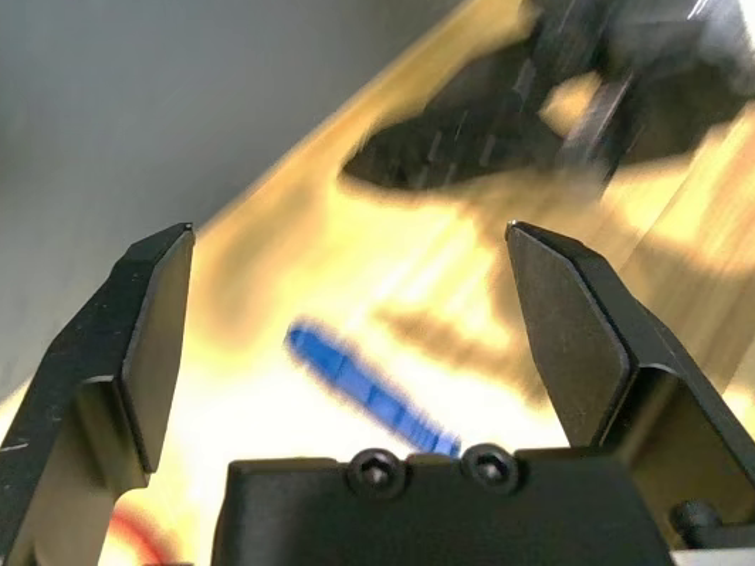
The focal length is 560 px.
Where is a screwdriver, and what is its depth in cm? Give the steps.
Pixel: (364, 389)
Edges: (360, 407), (384, 379)
Apparent size = sqrt((384 - 360)**2 + (407 - 379)**2) = 37 px
True size ~ 1.6 cm
Distance from the camera = focal length * true size / apparent size = 560 * 1.6 / 37 = 24.2 cm
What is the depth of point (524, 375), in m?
0.234
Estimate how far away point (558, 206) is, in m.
0.276
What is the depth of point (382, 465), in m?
0.062
